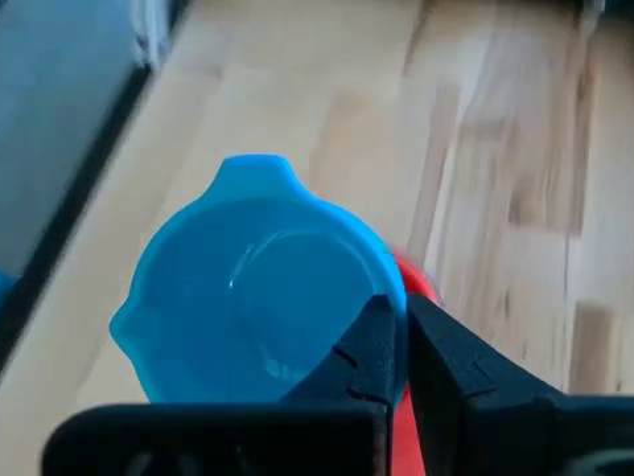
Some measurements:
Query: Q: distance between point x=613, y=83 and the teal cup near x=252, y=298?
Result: around 29.4 centimetres
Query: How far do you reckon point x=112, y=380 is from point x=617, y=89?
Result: around 37.3 centimetres
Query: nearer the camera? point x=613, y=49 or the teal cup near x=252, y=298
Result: the teal cup near x=252, y=298
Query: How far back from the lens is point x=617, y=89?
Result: around 27.3 centimetres
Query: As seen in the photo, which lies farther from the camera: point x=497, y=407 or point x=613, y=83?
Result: point x=613, y=83
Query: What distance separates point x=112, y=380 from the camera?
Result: around 26.0 centimetres
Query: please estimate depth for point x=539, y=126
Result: around 27.2 centimetres
